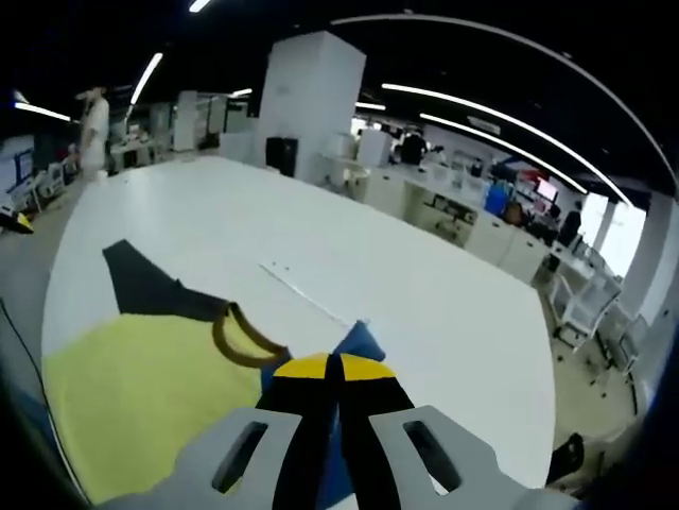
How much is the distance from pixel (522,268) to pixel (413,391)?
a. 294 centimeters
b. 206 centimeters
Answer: b
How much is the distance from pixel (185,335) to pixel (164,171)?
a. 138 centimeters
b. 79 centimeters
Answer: a
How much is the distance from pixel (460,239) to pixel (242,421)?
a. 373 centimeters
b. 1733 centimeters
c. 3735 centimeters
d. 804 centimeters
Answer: a
